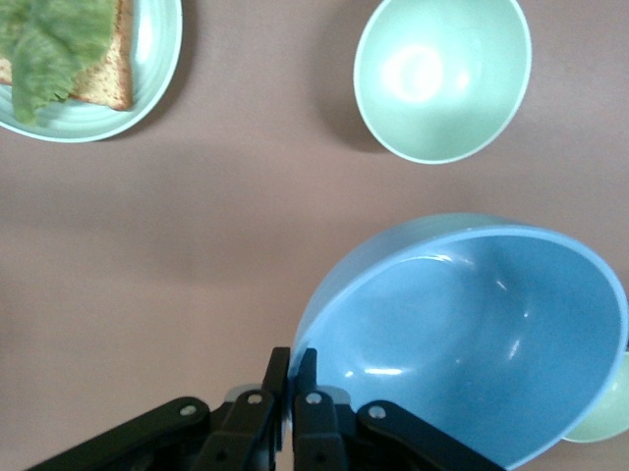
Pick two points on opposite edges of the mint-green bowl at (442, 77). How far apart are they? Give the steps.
Actual size ≈ 13.7 cm
Edge pixels: (353, 82), (528, 82)
Size in pixels = 528 - 353 = 175 px
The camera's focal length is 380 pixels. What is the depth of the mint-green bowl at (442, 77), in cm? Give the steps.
Distance = focal length · actual size / size in pixels = 380 · 13.7 / 175 = 29.7 cm
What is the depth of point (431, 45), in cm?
31.5
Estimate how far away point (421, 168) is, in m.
0.367
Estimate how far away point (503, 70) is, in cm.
30.3
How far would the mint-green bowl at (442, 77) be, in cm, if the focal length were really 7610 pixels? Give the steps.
Distance = focal length · actual size / size in pixels = 7610 · 13.7 / 175 = 595.8 cm
